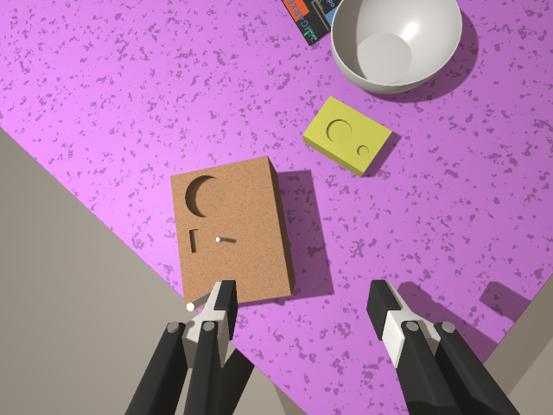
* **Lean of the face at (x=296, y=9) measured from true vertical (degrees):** 71 deg
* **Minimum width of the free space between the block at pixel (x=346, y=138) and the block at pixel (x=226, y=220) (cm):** 5 cm
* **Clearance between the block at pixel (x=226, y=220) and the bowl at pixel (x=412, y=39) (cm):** 14 cm
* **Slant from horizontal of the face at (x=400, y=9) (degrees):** 49 deg
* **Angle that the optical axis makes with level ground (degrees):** 80 deg
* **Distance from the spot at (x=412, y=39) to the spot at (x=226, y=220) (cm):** 34 cm
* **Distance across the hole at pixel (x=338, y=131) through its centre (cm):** 3 cm
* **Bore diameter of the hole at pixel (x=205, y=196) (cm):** 5 cm
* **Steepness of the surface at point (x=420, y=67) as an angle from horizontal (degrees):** 40 deg
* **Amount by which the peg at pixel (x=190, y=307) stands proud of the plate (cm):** 4 cm
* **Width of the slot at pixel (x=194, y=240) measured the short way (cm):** 1 cm
